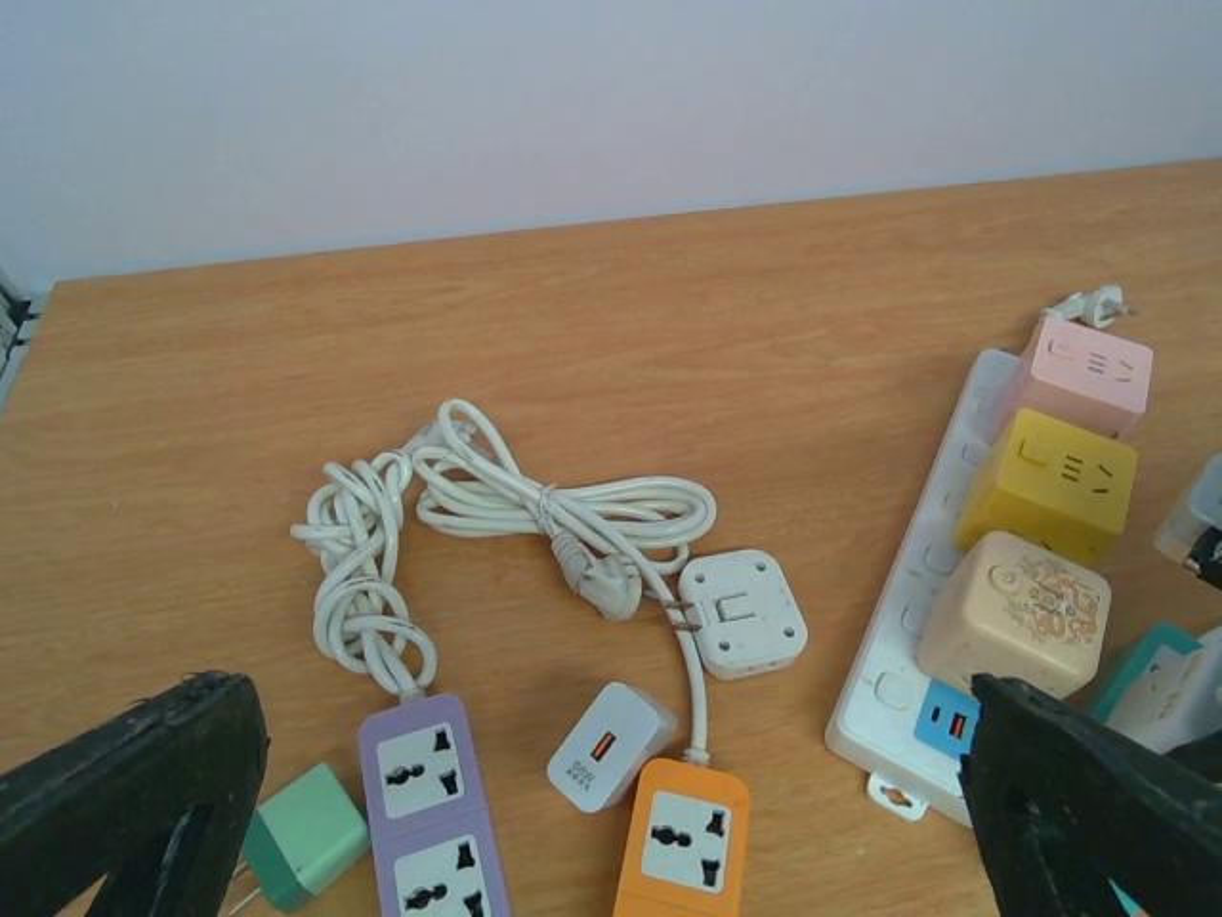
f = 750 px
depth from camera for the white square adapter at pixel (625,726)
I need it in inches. 12.2 inches
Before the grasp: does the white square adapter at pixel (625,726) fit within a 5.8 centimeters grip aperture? yes
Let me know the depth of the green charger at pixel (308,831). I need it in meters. 0.312 meters
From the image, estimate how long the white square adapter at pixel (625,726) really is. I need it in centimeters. 5.2 centimeters
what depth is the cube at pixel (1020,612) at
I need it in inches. 12.3 inches
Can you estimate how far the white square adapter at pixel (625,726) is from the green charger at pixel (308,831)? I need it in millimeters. 141 millimeters
